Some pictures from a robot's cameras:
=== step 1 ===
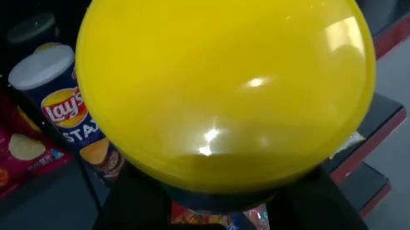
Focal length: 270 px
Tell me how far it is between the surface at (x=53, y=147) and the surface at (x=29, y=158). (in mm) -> roughly 40 mm
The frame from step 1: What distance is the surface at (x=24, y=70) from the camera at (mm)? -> roughly 279 mm
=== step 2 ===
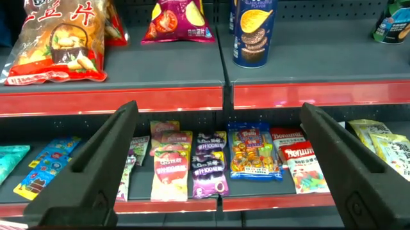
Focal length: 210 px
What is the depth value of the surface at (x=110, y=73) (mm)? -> roughly 382 mm
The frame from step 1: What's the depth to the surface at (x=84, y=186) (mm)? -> roughly 421 mm
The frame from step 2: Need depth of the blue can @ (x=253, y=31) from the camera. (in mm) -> roughly 348 mm
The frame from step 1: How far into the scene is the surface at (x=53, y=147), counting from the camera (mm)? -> roughly 456 mm
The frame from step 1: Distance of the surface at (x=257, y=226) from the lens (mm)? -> roughly 721 mm
